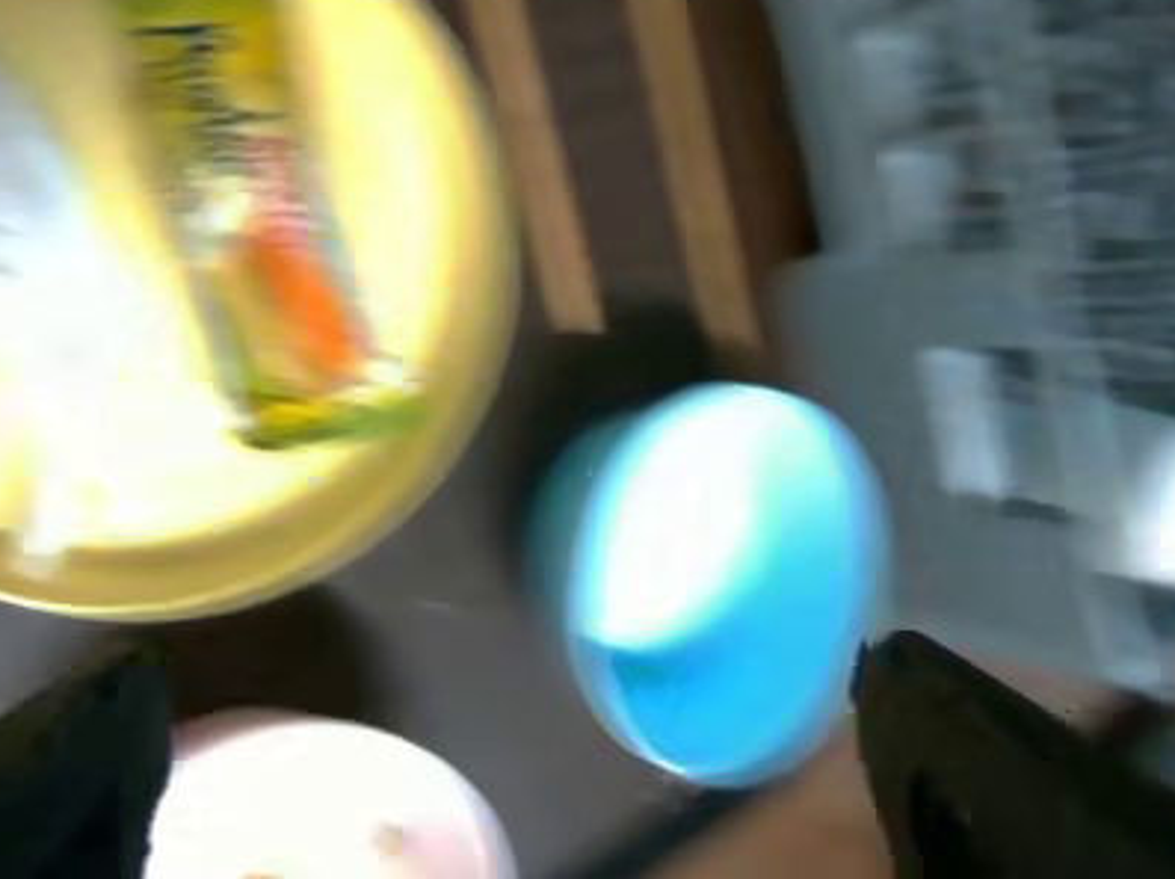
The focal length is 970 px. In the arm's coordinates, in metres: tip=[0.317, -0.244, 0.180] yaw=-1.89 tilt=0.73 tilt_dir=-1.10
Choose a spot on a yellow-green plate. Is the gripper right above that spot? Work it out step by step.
Yellow-green plate: at (223, 522)
Where the gripper would land: (127, 494)
Gap right in the picture: about 0.025 m
Gap up in the picture: about -0.009 m
Picture right, in the arm's axes = (cos(yaw), sin(yaw)) = (cos(-1.89), sin(-1.89)) = (-0.314, -0.949)
Picture up, in the arm's axes = (-sin(yaw), cos(yaw)) = (0.949, -0.314)
Move = gap right * picture right + gap up * picture up = 0.025 * (-0.314, -0.949) + (-0.009) * (0.949, -0.314) = (-0.016, -0.021) m
Goal = tip + move = (0.317, -0.244) + (-0.016, -0.021) = (0.301, -0.265) m
Distance to move = sqrt((-0.016)^2 + (-0.021)^2) = 0.026 m
Lined up (within 0.02 m)? 0.026 >= 0.02, so no
